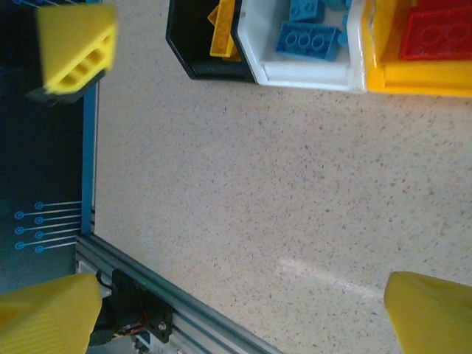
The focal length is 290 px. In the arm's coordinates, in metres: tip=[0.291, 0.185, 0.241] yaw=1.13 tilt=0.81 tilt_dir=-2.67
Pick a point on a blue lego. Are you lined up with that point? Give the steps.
Blue lego: at (302, 12)
Spot straight below the gripper: (397, 215)
Error right in the image ≈ -0.080 m
Error up in the image ≈ 0.208 m
Image right, in the arm's axes = (cos(yaw), sin(yaw)) = (cos(1.13), sin(1.13)) = (0.427, 0.904)
Image up, in the arm's axes = (-sin(yaw), cos(yaw)) = (-0.904, 0.427)
Move = error right * image right + error up * image up = -0.080 * (0.427, 0.904) + 0.208 * (-0.904, 0.427) = (-0.222, 0.016) m
New position = tip + move = (0.291, 0.185) + (-0.222, 0.016) = (0.069, 0.201) m
Length of the move = sqrt((-0.222)^2 + 0.016^2) = 0.223 m
Lined up (within 0.02 m)? 0.223 >= 0.02, so no
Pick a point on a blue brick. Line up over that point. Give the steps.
Blue brick: at (300, 40)
Spot straight below the gripper: (397, 215)
Error right in the image ≈ -0.082 m
Error up in the image ≈ 0.179 m
Image right, in the arm's axes = (cos(yaw), sin(yaw)) = (cos(1.13), sin(1.13)) = (0.427, 0.904)
Image up, in the arm's axes = (-sin(yaw), cos(yaw)) = (-0.904, 0.427)
Move = error right * image right + error up * image up = -0.082 * (0.427, 0.904) + 0.179 * (-0.904, 0.427) = (-0.197, 0.002) m
New position = tip + move = (0.291, 0.185) + (-0.197, 0.002) = (0.094, 0.187) m
Length of the move = sqrt((-0.197)^2 + 0.002^2) = 0.197 m
Already lined up (within 0.02 m)? 0.197 >= 0.02, so no
